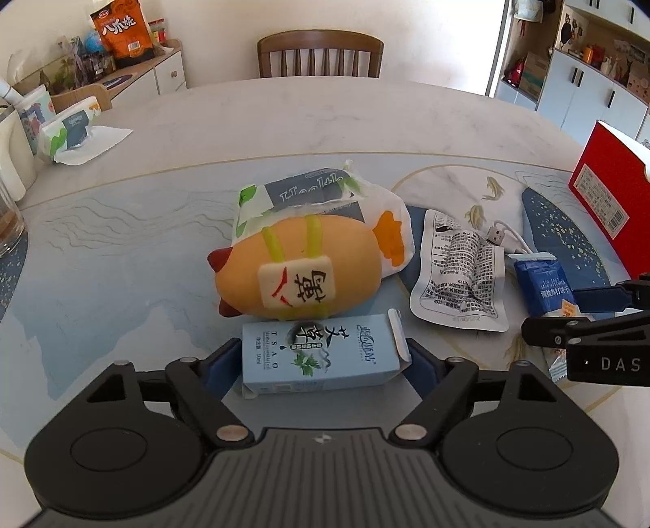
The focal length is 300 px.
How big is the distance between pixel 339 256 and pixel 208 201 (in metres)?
0.171

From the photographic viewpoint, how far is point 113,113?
0.423m

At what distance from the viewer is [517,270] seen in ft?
0.622

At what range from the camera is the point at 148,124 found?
365mm

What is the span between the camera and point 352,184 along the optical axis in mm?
169

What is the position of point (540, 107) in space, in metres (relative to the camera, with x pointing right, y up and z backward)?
(1.862, 1.386, -1.809)

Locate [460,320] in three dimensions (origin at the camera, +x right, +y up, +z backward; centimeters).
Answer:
(8.5, -3.0, -17.1)

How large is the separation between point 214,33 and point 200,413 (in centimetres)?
121.9

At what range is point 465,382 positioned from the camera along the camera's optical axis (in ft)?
0.260

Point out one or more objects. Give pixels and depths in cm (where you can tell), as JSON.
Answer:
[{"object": "light-blue carton", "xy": [321, 358], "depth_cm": 12.4}, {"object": "tissue pack", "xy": [321, 203], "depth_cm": 16.2}, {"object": "orange plush toy", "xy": [301, 272], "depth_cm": 11.8}, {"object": "glass", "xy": [8, 219]}, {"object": "wooden chair", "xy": [321, 42], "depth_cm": 87.0}]

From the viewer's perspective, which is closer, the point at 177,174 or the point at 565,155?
the point at 177,174

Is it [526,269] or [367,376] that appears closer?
[367,376]

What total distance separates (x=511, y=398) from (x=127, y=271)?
23.9cm

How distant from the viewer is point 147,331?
0.167 metres

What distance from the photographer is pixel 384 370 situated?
12.2cm

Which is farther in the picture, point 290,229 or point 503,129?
point 503,129

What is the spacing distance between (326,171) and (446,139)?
10.01 inches

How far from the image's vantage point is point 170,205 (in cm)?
24.3
